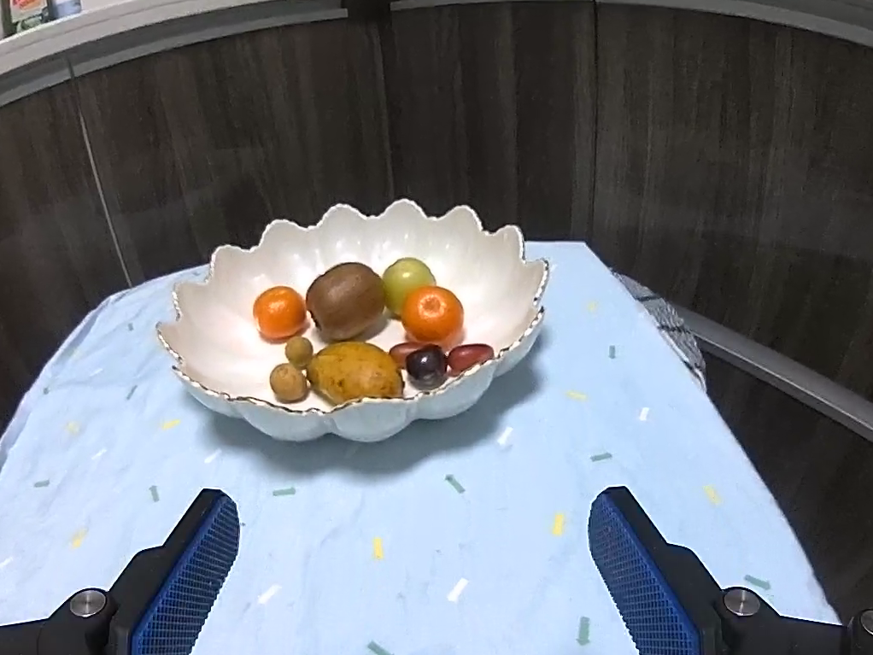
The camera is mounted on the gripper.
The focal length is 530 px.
Someone sees this photo directly on a screen. Which half, left or right, should they look at to find the part of the white scalloped bowl @ (222, 357)? Answer: Left
Taking x to grow rightward, would the offset dx = x_object - x_centre for the white scalloped bowl @ (222, 357) be positive or negative? Answer: Negative
